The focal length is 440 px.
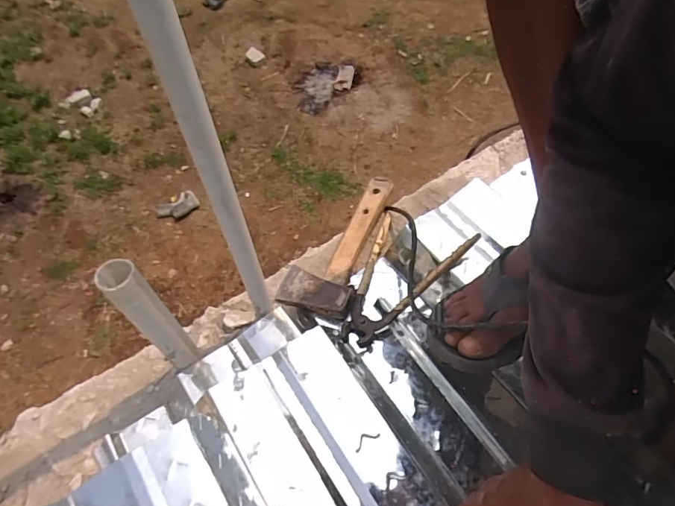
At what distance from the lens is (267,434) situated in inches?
17.57

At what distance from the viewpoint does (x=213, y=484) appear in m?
0.45

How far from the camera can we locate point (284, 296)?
58.3 centimetres

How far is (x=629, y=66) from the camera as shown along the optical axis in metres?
0.22

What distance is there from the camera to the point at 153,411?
1.711 ft

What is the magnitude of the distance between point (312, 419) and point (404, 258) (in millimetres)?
248

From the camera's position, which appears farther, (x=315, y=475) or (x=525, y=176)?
(x=525, y=176)

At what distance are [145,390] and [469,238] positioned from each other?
447 millimetres

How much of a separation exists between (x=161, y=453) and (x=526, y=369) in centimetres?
38.1

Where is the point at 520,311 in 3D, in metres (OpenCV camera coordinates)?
(0.183, 0.058, 0.442)

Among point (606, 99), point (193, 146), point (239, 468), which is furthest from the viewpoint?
point (239, 468)

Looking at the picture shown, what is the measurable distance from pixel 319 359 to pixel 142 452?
0.682 feet

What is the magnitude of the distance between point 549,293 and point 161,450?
1.358ft

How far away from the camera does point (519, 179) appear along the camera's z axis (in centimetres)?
69.0

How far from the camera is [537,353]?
291mm

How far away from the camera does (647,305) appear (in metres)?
0.26

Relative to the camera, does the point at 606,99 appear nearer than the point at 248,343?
Yes

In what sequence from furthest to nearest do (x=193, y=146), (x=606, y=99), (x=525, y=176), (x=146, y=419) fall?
(x=525, y=176) > (x=146, y=419) > (x=193, y=146) > (x=606, y=99)

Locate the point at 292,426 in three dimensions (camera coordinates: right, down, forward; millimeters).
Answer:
(-46, 178, 454)

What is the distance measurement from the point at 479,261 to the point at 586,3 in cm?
32.7

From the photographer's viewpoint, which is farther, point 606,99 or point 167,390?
point 167,390

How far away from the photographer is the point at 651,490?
1.027 ft

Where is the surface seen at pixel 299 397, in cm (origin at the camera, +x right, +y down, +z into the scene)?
(-4.0, 15.4, 47.0)
